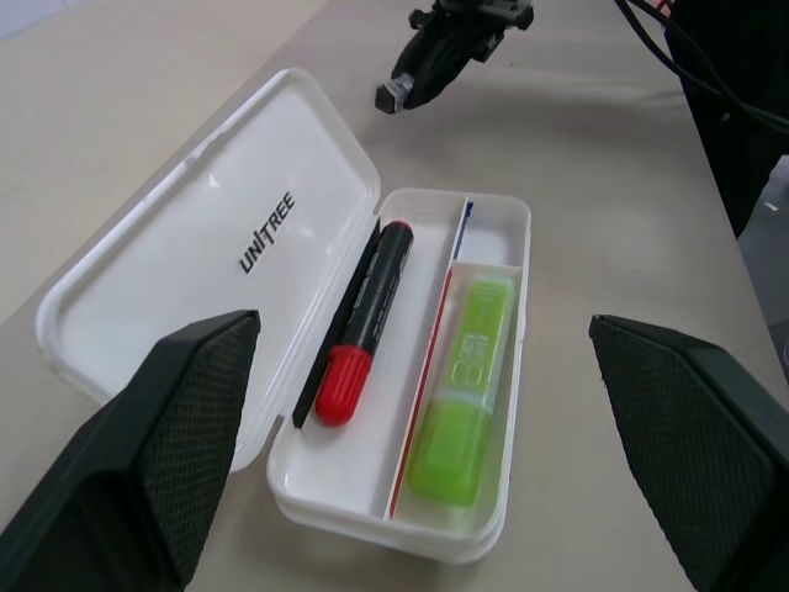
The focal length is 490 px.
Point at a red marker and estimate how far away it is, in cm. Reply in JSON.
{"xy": [351, 357], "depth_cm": 21.4}
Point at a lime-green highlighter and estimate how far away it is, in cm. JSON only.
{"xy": [448, 455], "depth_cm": 18.3}
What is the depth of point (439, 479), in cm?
18.0
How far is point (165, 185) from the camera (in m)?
0.181
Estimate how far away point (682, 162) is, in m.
0.337
